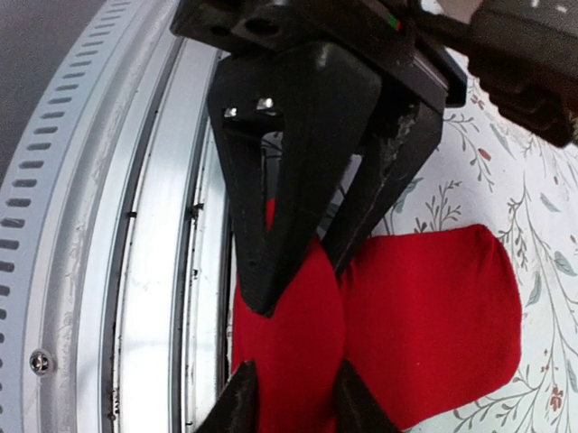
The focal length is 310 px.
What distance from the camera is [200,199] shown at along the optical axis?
0.429ft

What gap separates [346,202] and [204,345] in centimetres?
7.4

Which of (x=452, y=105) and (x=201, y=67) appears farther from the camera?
(x=201, y=67)

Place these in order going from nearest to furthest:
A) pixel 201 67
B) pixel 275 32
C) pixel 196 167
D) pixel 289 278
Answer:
1. pixel 275 32
2. pixel 289 278
3. pixel 196 167
4. pixel 201 67

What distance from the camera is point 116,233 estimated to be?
11.8cm

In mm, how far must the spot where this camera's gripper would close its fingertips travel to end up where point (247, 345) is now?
18

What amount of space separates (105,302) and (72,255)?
26 mm

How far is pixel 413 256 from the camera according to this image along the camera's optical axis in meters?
0.131

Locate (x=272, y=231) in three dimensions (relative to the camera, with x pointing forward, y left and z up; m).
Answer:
(0.084, 0.005, -0.005)

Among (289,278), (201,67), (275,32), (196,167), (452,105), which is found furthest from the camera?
(201,67)

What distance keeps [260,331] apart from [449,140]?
0.517 feet

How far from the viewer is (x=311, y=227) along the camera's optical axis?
0.081 meters

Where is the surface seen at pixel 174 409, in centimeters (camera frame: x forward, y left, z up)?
(9.5, 4.4, -7.4)

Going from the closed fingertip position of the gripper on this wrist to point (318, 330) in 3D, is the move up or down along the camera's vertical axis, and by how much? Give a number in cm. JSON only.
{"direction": "up", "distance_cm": 1.9}

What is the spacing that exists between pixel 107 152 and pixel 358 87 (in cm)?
12.5

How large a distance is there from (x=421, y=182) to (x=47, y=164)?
7.74 inches

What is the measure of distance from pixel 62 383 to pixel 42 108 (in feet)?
0.495

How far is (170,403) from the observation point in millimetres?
95

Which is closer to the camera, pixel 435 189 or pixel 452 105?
pixel 452 105

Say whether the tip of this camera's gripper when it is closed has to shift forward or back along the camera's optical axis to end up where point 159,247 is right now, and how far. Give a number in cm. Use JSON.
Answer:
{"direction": "forward", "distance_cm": 2.6}

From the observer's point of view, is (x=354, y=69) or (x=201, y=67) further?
(x=201, y=67)

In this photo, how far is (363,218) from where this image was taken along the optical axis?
9.2cm

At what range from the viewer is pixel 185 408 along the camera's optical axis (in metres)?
0.096

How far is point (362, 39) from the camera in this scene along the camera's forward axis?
0.062 metres

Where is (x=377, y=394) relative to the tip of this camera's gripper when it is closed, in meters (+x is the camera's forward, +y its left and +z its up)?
(0.011, -0.033, -0.019)

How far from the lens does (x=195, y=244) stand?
4.84 inches

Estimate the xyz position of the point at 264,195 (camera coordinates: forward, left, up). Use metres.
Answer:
(0.107, 0.009, 0.007)
